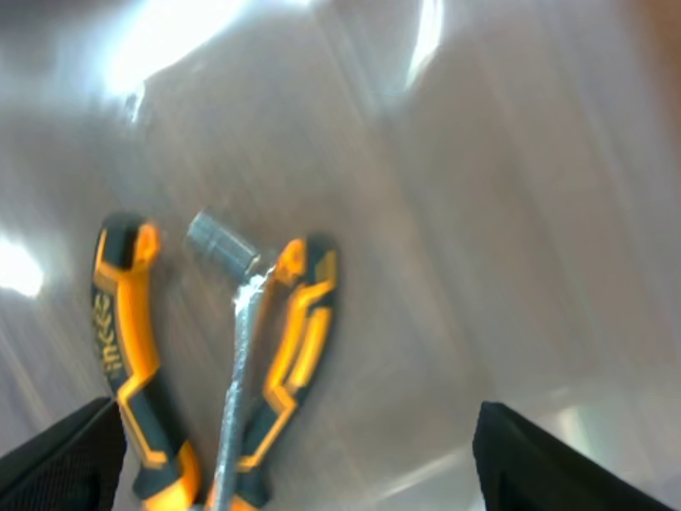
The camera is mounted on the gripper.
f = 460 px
1. Work out how far the spot at <403, 34> is from the camera's viewpoint. Report lengths in centimeters. Roughly is fine. Reply in plain English.
Close to 17 centimeters.
2. Work out how far the spot at <396, 291> is from the camera's viewpoint. Report lengths in centimeters. Roughly is fine. Reply in plain English.
Close to 17 centimeters.
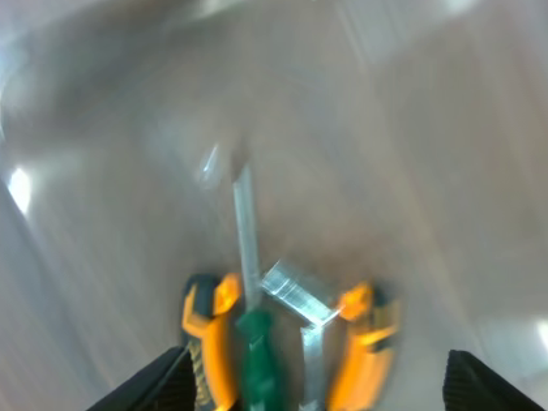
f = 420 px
3. Work out how far the spot at <127, 266> is from the camera's viewpoint. Report lengths in centimeters. Roughly is fine. Reply in plain English.
Close to 18 centimeters.
4. Work out how far the spot at <167, 76> is from the camera's viewpoint. Report lengths in centimeters. Roughly is fine. Reply in plain English.
Close to 17 centimeters.
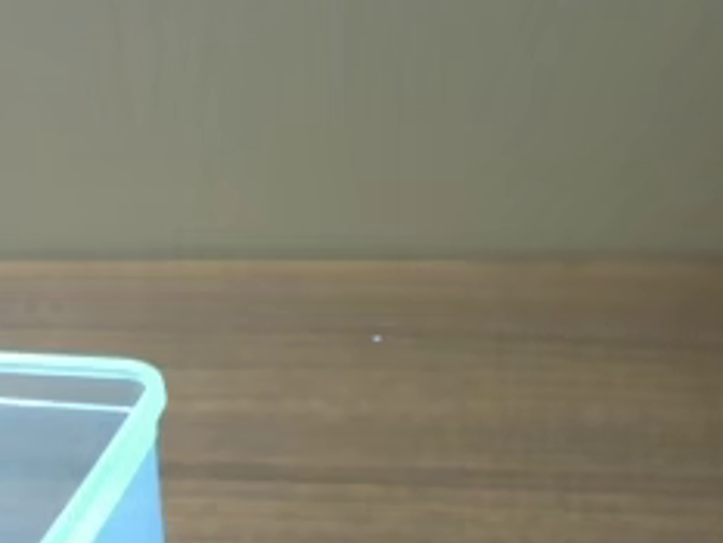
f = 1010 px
5. Work out how far the spot at <240, 166> is from the camera's viewpoint. Report lengths in centimeters. Roughly is fine. Reply in plain English.
Close to 63 centimeters.
6. Work out how far the spot at <510, 20> is from the camera's viewpoint. Report lengths in centimeters. Roughly is fine. Reply in plain English.
Close to 57 centimeters.
